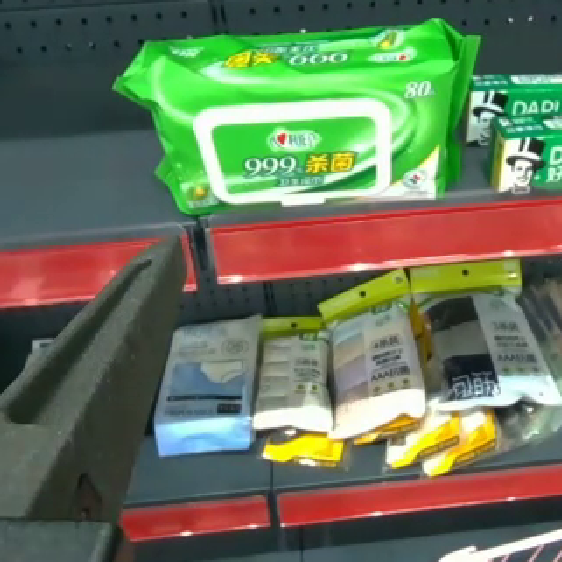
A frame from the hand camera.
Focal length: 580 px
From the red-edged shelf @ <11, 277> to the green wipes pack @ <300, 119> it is 23.7 centimeters.
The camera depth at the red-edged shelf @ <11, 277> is 40.5 centimeters.
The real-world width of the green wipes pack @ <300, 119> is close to 11.2 centimeters.
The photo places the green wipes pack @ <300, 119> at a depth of 34.9 centimeters.
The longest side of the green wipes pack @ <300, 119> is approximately 19.9 centimeters.
